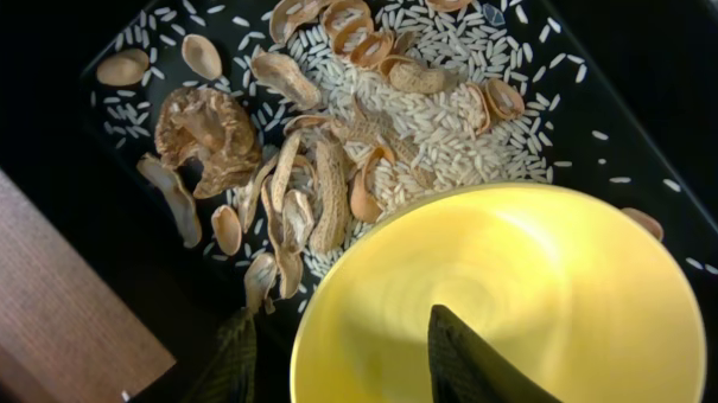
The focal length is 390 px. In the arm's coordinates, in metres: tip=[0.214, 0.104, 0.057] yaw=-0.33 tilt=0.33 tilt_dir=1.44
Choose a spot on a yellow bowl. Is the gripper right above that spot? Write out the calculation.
Yellow bowl: pixel (551, 273)
Spot straight below the gripper: (353, 254)
Error right in the picture ≈ 0.075 m
Error up in the picture ≈ -0.004 m
Picture right, in the arm's axes = (cos(yaw), sin(yaw)) = (cos(-0.33), sin(-0.33)) = (0.946, -0.324)
Picture up, in the arm's axes = (-sin(yaw), cos(yaw)) = (0.324, 0.946)
Move = error right · picture right + error up · picture up = 0.075 · (0.946, -0.324) + (-0.004) · (0.324, 0.946) = (0.070, -0.028) m
Goal = tip + move = (0.214, 0.104) + (0.070, -0.028) = (0.284, 0.076) m
Distance to move = √(0.070² + (-0.028)²) = 0.075 m
Lined up (within 0.02 m)? 0.075 ≥ 0.02, so no
